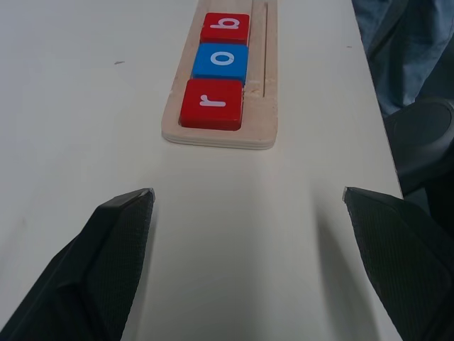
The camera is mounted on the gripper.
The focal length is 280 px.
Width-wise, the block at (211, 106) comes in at 31mm.
